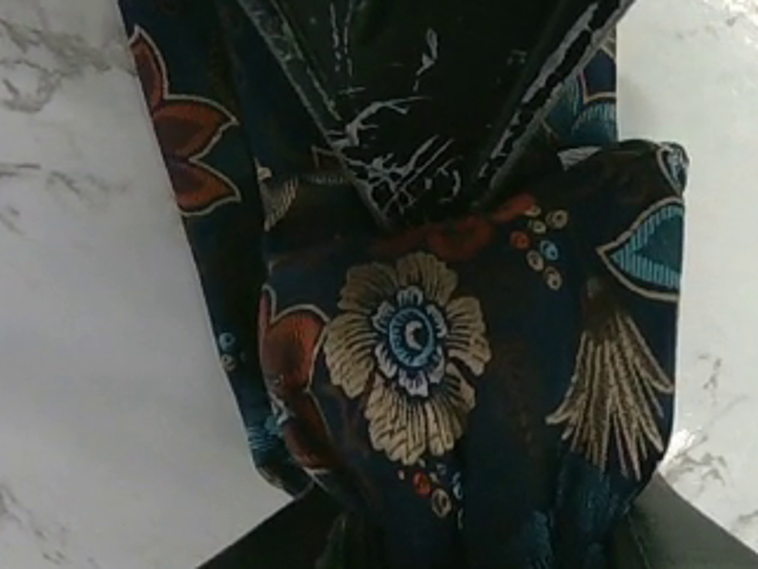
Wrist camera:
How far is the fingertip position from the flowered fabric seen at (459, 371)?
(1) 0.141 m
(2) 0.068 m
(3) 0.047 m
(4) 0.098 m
(3)
